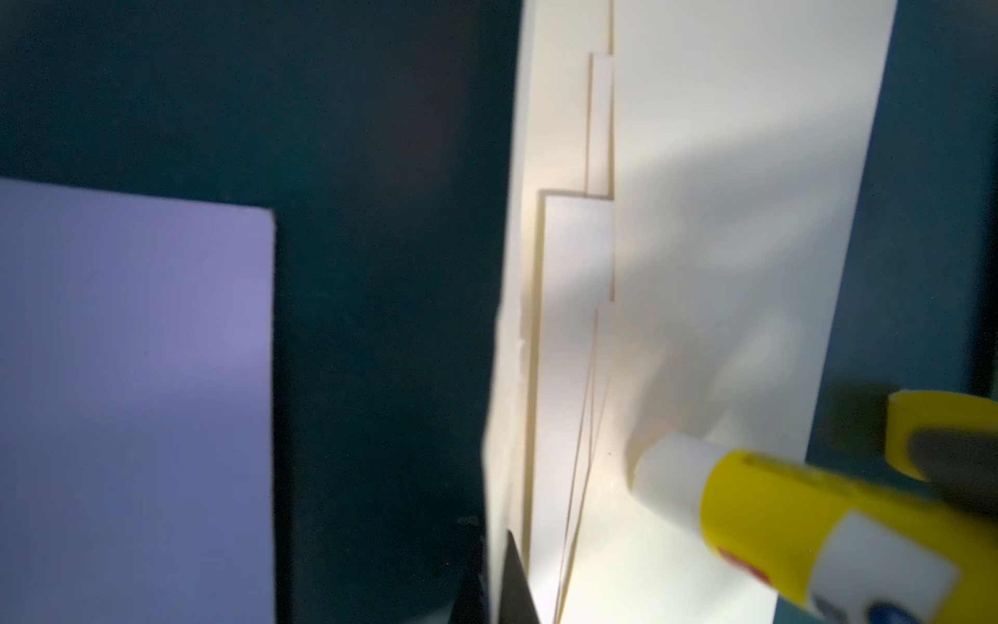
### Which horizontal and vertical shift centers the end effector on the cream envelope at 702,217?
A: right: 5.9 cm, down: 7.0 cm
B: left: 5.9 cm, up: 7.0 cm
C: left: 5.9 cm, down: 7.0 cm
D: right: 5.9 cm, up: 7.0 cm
D

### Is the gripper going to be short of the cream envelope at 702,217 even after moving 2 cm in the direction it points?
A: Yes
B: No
A

